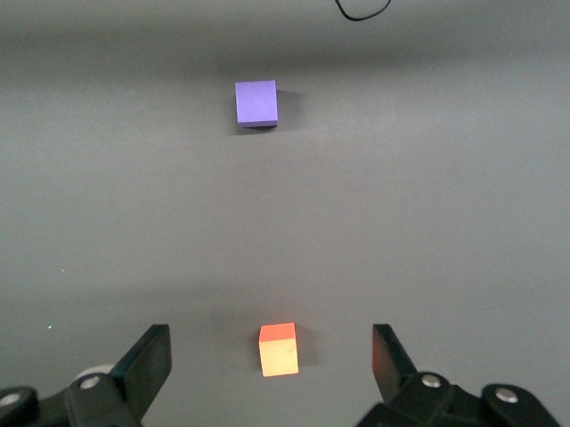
[request] Range to the purple block at (256, 101)?
[a] 0.529 meters
[b] 0.278 meters
[reply] a
[request] Range to the orange block at (277, 349)?
[a] 0.297 meters
[b] 2.186 meters
[c] 1.123 meters
[d] 0.577 meters
[reply] d
[request] I'm curious how wide the purple block at (256, 101) is.
[a] 0.063 meters
[b] 0.121 meters
[reply] a
[request] Width of the orange block at (277, 349) please.
[a] 0.137 meters
[b] 0.064 meters
[c] 0.293 meters
[reply] b
[request] Measure how far the purple block at (256, 101) and the orange block at (277, 349) are from each other.
[a] 0.813 meters
[b] 0.404 meters
[c] 0.201 meters
[d] 0.100 meters
[reply] b
